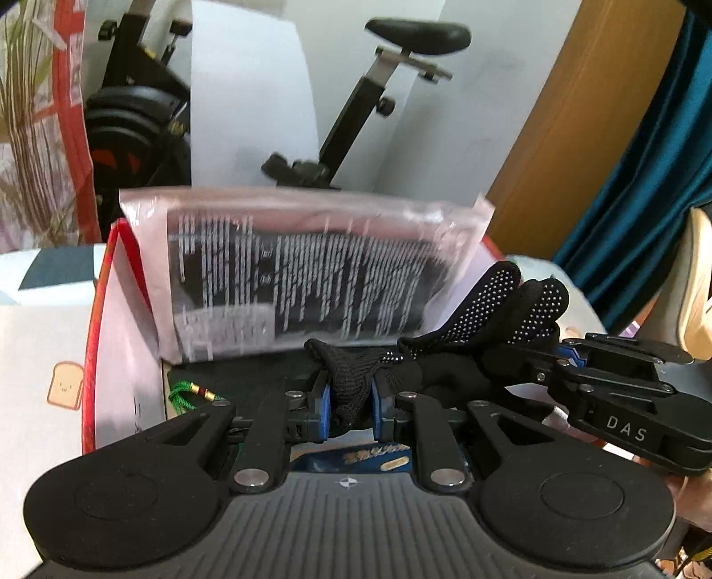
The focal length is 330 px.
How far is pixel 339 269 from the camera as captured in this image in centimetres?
22.6

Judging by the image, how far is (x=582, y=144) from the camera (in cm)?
53.6

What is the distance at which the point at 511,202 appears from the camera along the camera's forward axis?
2.074ft

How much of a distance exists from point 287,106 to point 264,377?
2.245 ft

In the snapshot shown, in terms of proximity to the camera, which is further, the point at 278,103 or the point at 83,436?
the point at 278,103

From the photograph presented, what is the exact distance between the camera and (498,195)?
0.650 metres

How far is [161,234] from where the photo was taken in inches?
6.42

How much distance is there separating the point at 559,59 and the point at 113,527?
2.581 ft

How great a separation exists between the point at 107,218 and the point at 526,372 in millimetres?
934

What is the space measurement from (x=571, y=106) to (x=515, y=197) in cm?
24.3

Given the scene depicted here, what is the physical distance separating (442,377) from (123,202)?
8.09 inches

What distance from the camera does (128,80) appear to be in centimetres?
48.0

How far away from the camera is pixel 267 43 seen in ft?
1.969

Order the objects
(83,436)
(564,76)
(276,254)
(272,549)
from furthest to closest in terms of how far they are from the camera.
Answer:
(564,76), (276,254), (83,436), (272,549)

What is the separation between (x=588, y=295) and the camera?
0.720 metres

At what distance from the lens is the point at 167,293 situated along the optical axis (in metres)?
0.183

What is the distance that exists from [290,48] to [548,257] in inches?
35.47

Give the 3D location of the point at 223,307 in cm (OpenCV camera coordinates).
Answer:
(-8.3, 0.4, 20.6)

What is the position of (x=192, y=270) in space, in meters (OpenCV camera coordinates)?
(-0.094, -0.019, 0.183)

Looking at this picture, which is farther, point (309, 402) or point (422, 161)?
point (422, 161)

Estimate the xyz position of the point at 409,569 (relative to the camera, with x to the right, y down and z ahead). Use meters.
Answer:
(0.008, 0.039, 0.036)

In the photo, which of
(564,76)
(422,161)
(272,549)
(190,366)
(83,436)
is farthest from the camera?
(422,161)

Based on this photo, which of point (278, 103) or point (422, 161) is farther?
point (422, 161)
